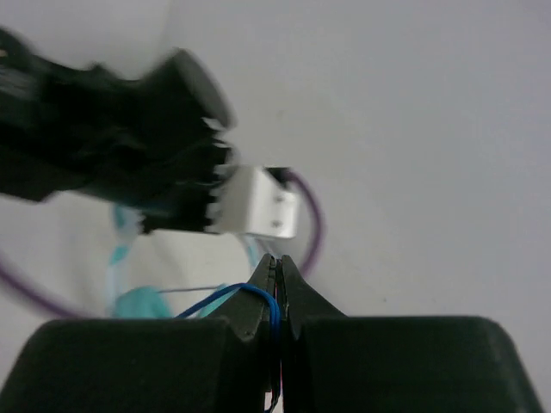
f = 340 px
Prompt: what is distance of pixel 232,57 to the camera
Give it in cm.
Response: About 65.8 cm.

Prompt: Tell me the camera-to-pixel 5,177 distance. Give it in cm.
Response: About 17.2 cm.

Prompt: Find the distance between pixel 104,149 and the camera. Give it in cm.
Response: About 20.0 cm.

